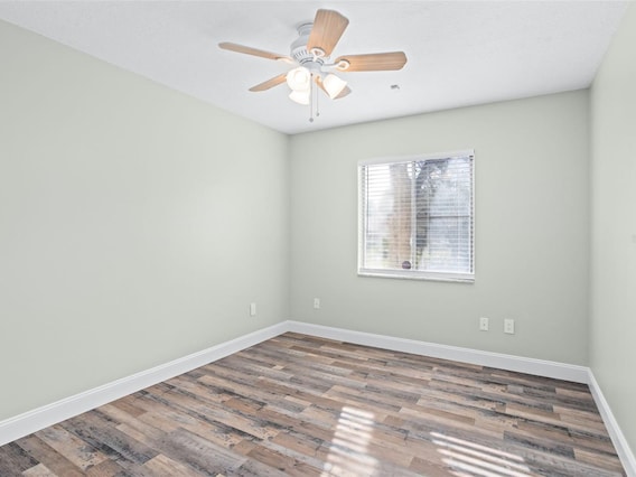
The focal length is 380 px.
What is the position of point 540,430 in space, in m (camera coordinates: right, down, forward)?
(1.38, 1.20, 2.40)

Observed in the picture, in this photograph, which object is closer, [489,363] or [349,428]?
[349,428]

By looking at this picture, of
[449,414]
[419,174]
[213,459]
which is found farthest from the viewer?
[419,174]

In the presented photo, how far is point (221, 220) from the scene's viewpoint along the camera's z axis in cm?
375

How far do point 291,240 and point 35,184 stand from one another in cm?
279

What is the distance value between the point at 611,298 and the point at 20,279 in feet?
11.8

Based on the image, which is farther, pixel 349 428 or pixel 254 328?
pixel 254 328

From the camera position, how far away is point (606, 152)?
2.54 m

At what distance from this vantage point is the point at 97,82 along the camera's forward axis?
2.67 metres

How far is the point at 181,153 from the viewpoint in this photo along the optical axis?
332 centimetres

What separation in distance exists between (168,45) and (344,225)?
99.0 inches

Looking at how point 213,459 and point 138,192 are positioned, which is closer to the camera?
point 213,459

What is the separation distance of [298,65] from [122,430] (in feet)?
8.27

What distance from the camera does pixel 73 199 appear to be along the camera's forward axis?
2532 millimetres

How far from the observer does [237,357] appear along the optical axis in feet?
12.3

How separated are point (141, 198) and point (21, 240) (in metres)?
0.87

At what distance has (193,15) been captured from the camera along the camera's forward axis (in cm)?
212

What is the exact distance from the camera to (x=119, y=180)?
2821mm

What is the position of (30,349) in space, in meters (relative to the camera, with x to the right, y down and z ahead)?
(-1.76, 0.68, 2.32)

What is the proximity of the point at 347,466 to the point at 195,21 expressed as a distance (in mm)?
2603

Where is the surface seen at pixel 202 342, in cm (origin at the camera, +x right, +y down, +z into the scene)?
(-108, 96, 355)

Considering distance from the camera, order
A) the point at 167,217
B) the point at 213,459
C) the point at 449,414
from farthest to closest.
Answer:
the point at 167,217
the point at 449,414
the point at 213,459

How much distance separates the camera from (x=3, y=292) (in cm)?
220
